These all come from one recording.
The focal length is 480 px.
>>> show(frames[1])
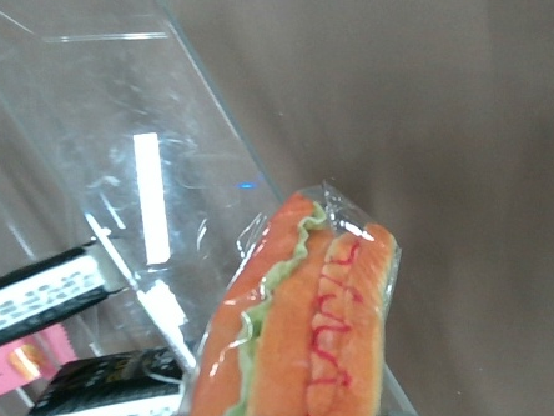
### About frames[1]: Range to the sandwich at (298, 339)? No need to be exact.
about 11 cm

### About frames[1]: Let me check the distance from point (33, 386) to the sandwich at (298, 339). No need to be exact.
about 34 cm

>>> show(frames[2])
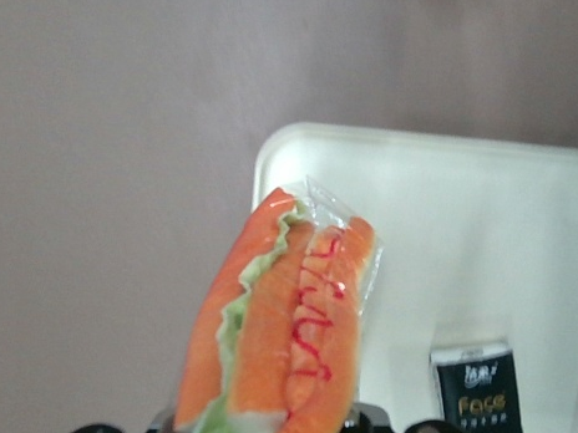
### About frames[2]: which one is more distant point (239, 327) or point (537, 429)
point (537, 429)

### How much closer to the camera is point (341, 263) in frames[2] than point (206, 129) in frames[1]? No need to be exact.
9 cm

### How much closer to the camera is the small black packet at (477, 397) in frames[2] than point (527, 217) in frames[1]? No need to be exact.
6 cm

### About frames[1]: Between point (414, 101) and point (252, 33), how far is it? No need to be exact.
about 13 cm

